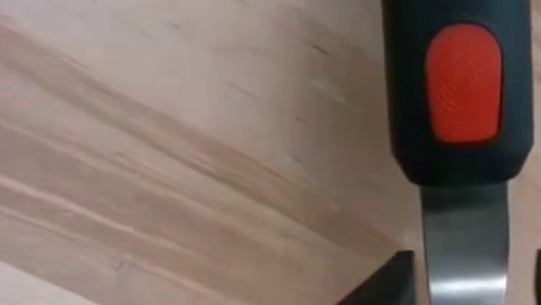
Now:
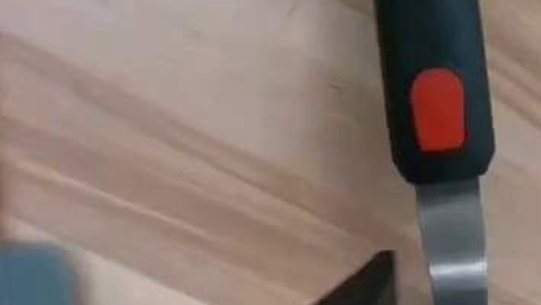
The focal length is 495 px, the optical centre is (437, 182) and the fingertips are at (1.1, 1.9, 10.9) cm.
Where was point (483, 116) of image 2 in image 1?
[524, 96]
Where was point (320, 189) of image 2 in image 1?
[292, 182]
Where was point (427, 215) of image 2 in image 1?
[435, 222]
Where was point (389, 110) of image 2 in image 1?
[391, 81]
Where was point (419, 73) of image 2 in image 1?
[440, 31]
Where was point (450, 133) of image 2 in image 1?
[479, 118]
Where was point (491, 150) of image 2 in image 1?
[529, 144]
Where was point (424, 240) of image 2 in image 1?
[427, 252]
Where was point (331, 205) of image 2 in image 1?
[306, 202]
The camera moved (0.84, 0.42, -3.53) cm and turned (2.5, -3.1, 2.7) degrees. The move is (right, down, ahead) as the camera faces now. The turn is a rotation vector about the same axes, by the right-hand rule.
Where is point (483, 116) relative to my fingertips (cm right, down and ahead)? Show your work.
Match in image 1: (524, 96)
Lens distortion: small
Corrected for the turn = (524, 96) rotated by (-2.5, 3.1, -2.7) degrees = (548, 113)
Shift in x = 548 - 483 = 65 px
Pixels from centre = 548 - 437 = 111 px
Depth = (focal length * move right - pixels from centre * move ahead) / shift = (495 * 0.84 - 111 * (-3.53)) / 65 = (415.8 - (-391.83)) / 65 = 807.63 / 65 = 12.4 cm
Right of the camera = (x - centre x) * depth / focal length = (483 - 437) * 12.4 / 495 = 1.2 cm
Down from the camera = (y - centre y) * depth / focal length = (116 - 182) * 12.4 / 495 = -1.7 cm
From the fingertips = (right, down, depth) - fingertips = (1.2, -1.7, 12.4) - (1.1, 1.9, 10.9) = (0.1, -3.6, 1.5) cm
Would the fingertips close on that exact spot? no
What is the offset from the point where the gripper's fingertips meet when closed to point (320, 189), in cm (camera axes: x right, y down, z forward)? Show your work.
Match in image 1: (292, 182)
Lens distortion: small
Corrected for the turn = (292, 182) rotated by (-2.5, 3.1, -2.7) degrees = (321, 210)
Shift in y = 210 - 189 = 21 px
Pixels from centre = 210 - 182 = 28 px
Depth = (focal length * move down - pixels from centre * move ahead) / shift = (495 * 0.42 - 28 * (-3.53)) / 21 = (207.9 - (-98.84)) / 21 = 306.74 / 21 = 14.6 cm
Right of the camera = (x - centre x) * depth / focal length = (320 - 437) * 14.6 / 495 = -3.5 cm
Down from the camera = (y - centre y) * depth / focal length = (189 - 182) * 14.6 / 495 = 0.2 cm
From the fingertips = (right, down, depth) - fingertips = (-3.5, 0.2, 14.6) - (1.1, 1.9, 10.9) = (-4.6, -1.7, 3.7) cm
Would the fingertips close on that exact spot? no
